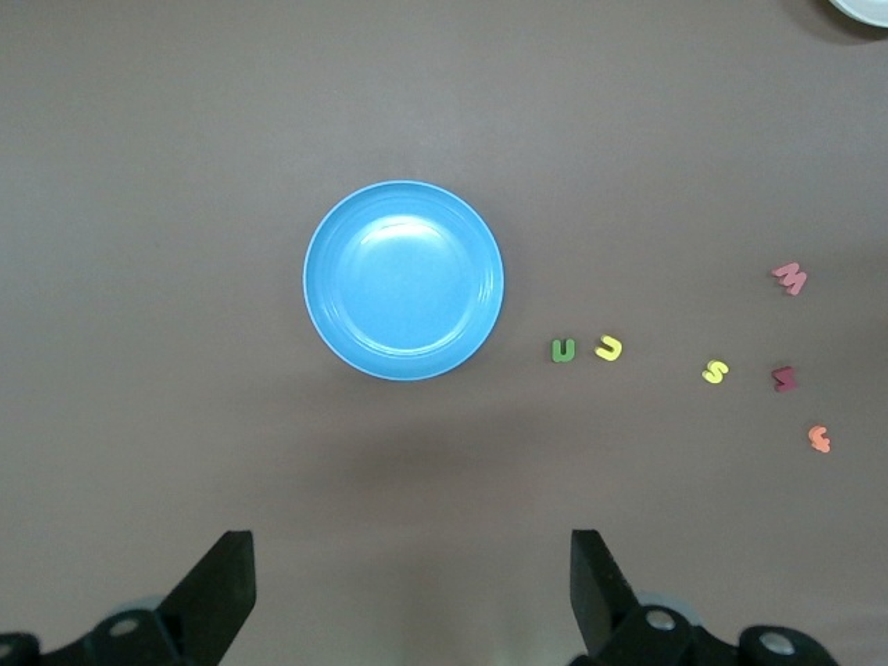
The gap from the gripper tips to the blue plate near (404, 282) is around 0.41 meters.
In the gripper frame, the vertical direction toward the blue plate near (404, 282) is up.
